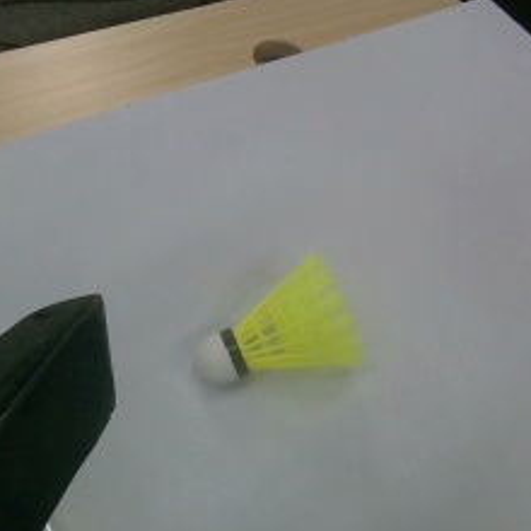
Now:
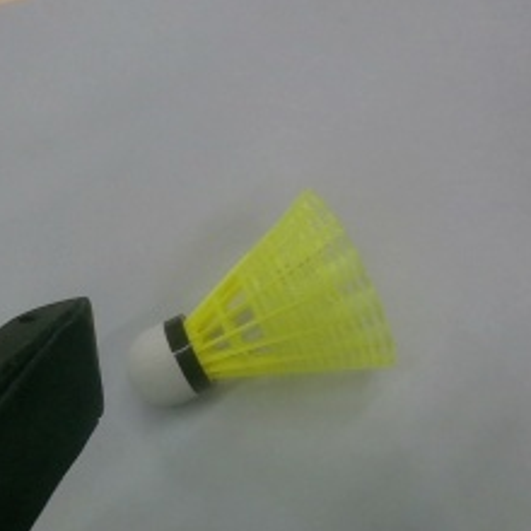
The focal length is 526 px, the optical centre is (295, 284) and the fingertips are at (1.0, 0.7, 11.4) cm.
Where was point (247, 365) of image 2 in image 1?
[270, 360]
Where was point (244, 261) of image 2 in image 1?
[273, 294]
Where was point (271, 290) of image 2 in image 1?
[289, 314]
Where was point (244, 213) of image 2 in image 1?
[271, 263]
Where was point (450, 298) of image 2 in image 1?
[407, 323]
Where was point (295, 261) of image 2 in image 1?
[304, 296]
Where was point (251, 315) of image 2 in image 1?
[275, 328]
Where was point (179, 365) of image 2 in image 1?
[231, 358]
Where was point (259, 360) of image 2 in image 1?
[277, 357]
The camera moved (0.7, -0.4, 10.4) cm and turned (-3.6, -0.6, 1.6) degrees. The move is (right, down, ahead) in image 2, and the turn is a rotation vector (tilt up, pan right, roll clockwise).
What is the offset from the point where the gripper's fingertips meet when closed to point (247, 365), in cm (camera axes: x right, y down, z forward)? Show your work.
Match in image 1: (270, 360)
Lens distortion: small
With the camera's turn undone = (270, 360) rotated by (3.6, 0.6, -1.6) degrees = (277, 327)
Shift in y = 327 - 365 = -38 px
Pixels from centre = 327 - 284 = 43 px
Depth = (focal length * move down - pixels from centre * move ahead) / shift = (526 * (-0.4) - 43 * 10.4) / (-38) = (-210.4 - 447.2) / (-38) = -657.6 / (-38) = 17.3 cm
Right of the camera = (x - centre x) * depth / focal length = (247 - 295) * 17.3 / 526 = -1.6 cm
Down from the camera = (y - centre y) * depth / focal length = (365 - 284) * 17.3 / 526 = 2.7 cm
Offset = (right, down, depth) - fingertips = (-1.6, 2.7, 17.3) - (1.0, 0.7, 11.4) = (-2.6, 2.0, 5.9) cm
If I closed now, would that point be between the fingertips? no
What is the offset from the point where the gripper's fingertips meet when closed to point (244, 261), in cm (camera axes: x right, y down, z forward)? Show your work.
Match in image 1: (273, 294)
Lens distortion: small
With the camera's turn undone = (273, 294) rotated by (3.6, 0.6, -1.6) degrees = (278, 261)
Shift in x = 278 - 244 = 34 px
Pixels from centre = 278 - 295 = -17 px
Depth = (focal length * move right - pixels from centre * move ahead) / shift = (526 * 0.7 - (-17) * 10.4) / 34 = (368.2 - (-176.8)) / 34 = 545 / 34 = 16.0 cm
Right of the camera = (x - centre x) * depth / focal length = (244 - 295) * 16.0 / 526 = -1.6 cm
Down from the camera = (y - centre y) * depth / focal length = (261 - 284) * 16.0 / 526 = -0.7 cm
Offset = (right, down, depth) - fingertips = (-1.6, -0.7, 16.0) - (1.0, 0.7, 11.4) = (-2.6, -1.4, 4.6) cm
If I closed now, would that point be between the fingertips? no
